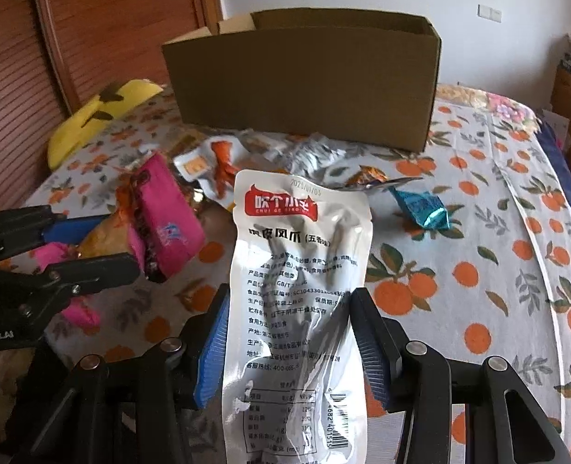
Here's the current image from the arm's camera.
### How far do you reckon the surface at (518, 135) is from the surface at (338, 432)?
About 41 cm, straight-line.

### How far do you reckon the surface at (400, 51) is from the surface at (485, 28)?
About 190 cm, straight-line.

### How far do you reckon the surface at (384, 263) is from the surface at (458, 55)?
About 201 cm, straight-line.

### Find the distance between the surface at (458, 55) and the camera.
138 cm or so.

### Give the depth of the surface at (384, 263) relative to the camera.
Roughly 18 cm.

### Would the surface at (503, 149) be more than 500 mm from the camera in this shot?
no

